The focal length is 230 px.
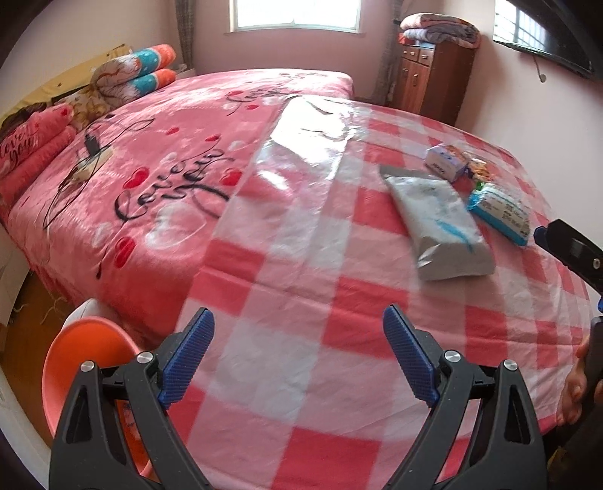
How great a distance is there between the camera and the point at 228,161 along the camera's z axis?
0.44 meters

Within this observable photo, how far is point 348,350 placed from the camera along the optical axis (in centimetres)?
13.6

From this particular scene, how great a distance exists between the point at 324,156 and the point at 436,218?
0.498ft

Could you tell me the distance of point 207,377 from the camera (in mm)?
121

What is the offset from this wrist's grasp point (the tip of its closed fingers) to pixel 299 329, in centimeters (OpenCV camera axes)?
(0.2, 1.9, 1.4)

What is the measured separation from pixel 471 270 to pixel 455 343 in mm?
68

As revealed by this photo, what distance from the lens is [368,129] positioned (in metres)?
0.33

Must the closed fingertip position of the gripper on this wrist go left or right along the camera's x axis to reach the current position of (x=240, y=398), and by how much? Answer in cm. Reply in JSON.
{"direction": "left", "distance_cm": 3.4}

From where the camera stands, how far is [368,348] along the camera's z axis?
0.14m

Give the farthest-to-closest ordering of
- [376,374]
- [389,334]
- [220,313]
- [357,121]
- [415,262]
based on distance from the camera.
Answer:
[357,121] > [415,262] > [220,313] > [376,374] > [389,334]

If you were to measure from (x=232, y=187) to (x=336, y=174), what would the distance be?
21.8 cm

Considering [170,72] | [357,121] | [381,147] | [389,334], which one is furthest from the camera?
[170,72]

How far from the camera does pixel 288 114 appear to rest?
34.9cm

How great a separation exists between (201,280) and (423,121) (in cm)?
49.8

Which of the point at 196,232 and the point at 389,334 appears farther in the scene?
the point at 196,232

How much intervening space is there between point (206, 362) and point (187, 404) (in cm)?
3.3

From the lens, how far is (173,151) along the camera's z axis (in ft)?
1.64

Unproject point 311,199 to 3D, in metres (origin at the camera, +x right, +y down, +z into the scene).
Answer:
(0.013, -0.045, 0.218)

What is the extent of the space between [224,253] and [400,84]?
2325 millimetres

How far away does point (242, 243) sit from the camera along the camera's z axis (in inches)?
7.25

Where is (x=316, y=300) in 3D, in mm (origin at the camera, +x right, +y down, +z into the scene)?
(13, 38, 157)

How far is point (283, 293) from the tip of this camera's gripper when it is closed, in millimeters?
31

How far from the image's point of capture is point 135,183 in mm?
421

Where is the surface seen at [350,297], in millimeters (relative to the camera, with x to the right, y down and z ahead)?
(38, 36, 159)

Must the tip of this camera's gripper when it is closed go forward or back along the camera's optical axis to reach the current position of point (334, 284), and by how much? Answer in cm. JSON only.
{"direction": "forward", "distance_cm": 3.4}

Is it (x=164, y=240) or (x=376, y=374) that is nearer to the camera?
(x=376, y=374)

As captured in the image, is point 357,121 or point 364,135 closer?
point 364,135
